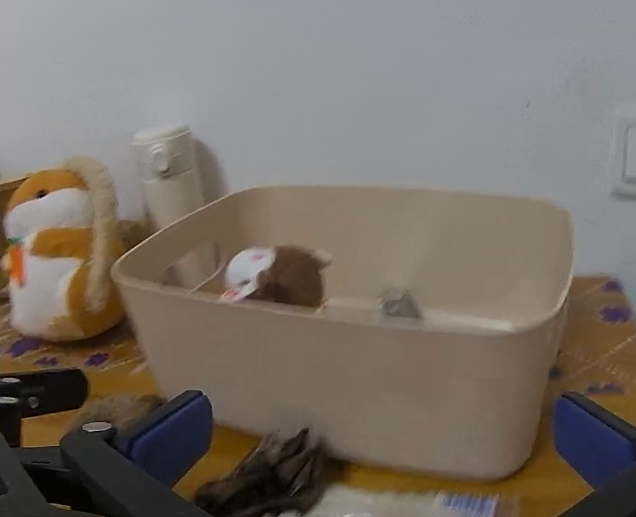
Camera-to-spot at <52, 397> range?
8.4 inches.
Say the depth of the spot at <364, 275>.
The camera is 19.2 inches from the spot at <364, 275>.
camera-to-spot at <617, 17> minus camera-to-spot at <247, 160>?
Just about -6.2 inches.
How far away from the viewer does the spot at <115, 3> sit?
The camera is 20.7 inches from the spot at <115, 3>.
